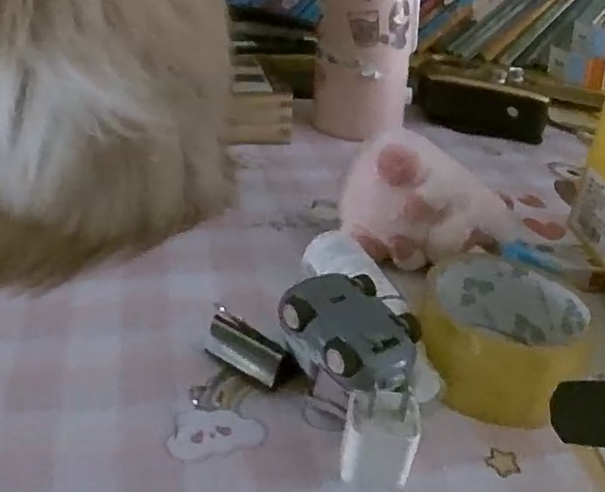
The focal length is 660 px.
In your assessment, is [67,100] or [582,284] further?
[582,284]

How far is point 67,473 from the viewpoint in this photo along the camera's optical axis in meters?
0.232

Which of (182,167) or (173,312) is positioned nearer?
(173,312)

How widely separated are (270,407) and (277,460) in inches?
1.20

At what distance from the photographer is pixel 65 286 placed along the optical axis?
1.139ft

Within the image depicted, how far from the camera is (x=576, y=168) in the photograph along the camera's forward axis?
605mm

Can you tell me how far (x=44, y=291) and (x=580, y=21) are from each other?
748 millimetres

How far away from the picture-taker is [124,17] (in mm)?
339

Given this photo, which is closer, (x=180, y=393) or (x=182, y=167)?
(x=180, y=393)

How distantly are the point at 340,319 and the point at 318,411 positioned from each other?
0.143 feet

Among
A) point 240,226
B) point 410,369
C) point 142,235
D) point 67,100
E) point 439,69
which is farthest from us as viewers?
point 439,69

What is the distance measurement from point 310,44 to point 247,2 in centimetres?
8.9

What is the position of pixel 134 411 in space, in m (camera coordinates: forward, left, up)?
(0.267, 0.071, -0.070)

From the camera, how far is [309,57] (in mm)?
678

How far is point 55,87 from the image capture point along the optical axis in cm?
32.6

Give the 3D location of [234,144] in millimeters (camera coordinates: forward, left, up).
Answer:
(551, 56, 87)

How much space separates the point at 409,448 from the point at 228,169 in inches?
10.72

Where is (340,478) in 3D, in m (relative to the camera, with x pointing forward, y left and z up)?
(0.246, -0.016, -0.090)

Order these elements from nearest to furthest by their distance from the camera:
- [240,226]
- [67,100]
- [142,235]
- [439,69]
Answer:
[67,100] → [142,235] → [240,226] → [439,69]

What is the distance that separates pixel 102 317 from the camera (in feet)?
1.067

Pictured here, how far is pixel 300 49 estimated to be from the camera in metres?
0.705

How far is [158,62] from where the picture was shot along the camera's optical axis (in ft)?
1.168

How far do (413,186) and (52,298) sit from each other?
205 mm
